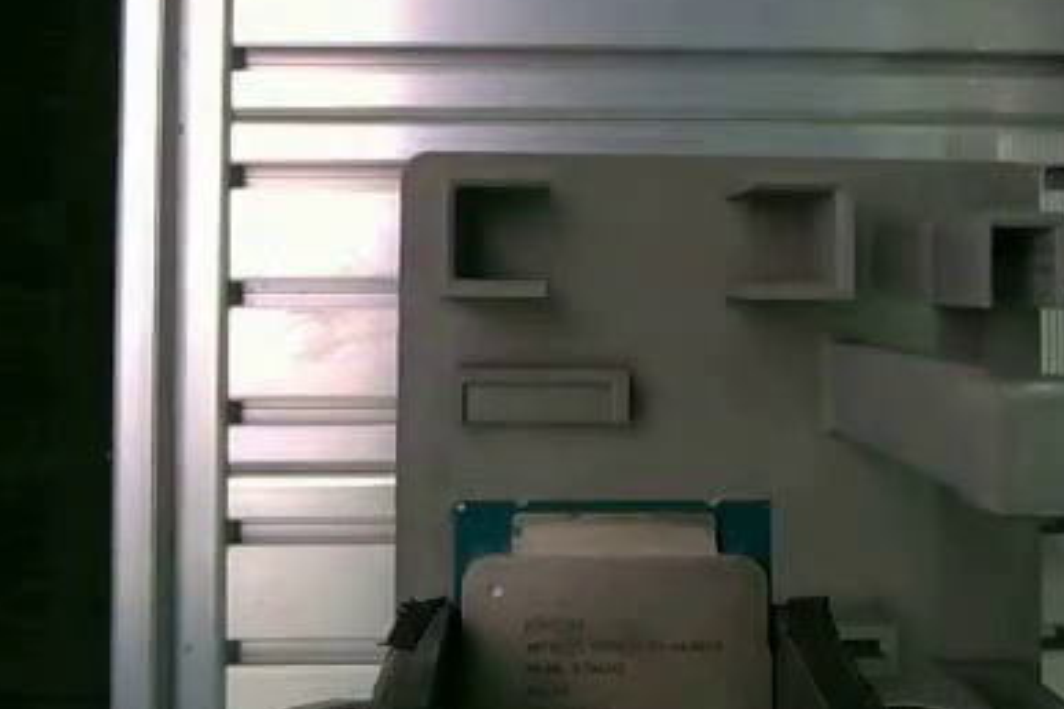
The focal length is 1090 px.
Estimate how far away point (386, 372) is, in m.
0.366
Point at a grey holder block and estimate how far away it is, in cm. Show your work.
Position in the image: (1018, 446)
Endpoints: (959, 494), (979, 369)
Apparent size = √((979 − 959)² + (494 − 369)²) = 127 px
Physical size ≈ 2.8 cm
Distance = focal length × physical size ÷ apparent size = 1090 × 2.8 ÷ 127 = 24.0 cm
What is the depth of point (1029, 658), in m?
0.364
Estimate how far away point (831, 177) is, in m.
0.330
